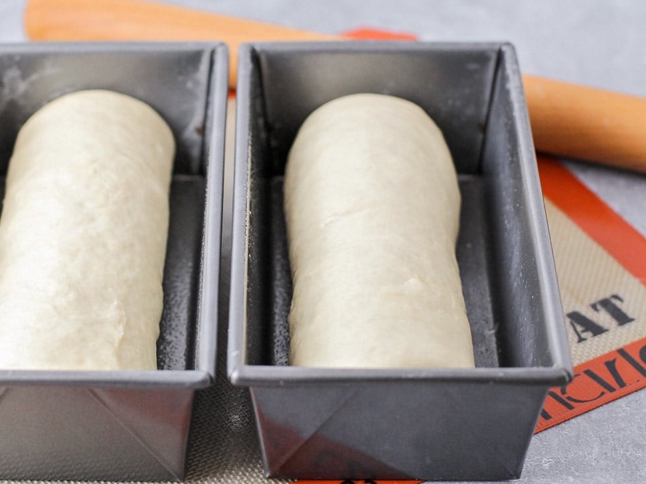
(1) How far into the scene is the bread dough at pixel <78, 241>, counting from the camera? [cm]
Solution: About 59.5 cm.
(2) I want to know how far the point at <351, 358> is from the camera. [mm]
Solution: About 547 mm.
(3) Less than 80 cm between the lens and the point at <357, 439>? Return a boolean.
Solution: true
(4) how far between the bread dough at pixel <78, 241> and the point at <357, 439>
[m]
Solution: 0.140 m or so.
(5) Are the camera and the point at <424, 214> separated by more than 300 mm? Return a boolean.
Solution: true
